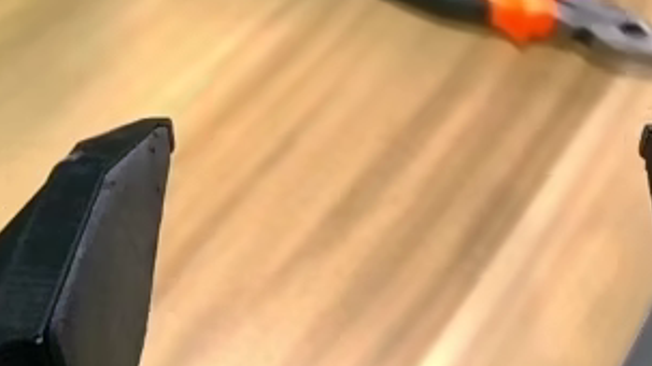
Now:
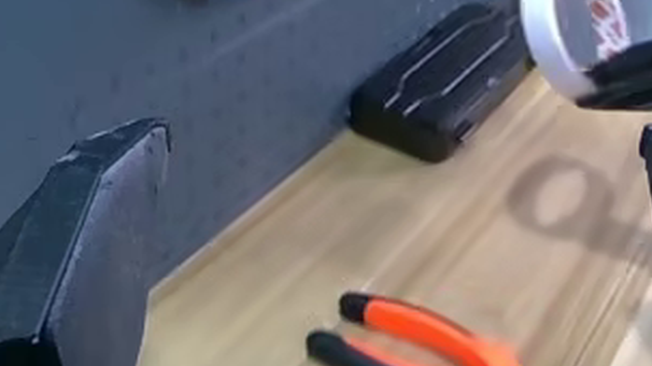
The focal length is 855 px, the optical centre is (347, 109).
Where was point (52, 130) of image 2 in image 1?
out of view
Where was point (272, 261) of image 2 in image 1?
out of view
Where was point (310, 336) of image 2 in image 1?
out of view
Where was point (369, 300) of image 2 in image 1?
out of view
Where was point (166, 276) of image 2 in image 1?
out of view
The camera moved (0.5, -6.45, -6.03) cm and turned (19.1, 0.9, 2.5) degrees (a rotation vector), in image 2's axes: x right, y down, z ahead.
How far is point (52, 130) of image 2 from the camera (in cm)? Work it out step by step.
Match in image 1: out of view, so can't triangulate
Estimated depth: about 38.1 cm
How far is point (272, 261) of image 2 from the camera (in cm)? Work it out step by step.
Match in image 1: out of view, so can't triangulate
Estimated depth: about 50.5 cm
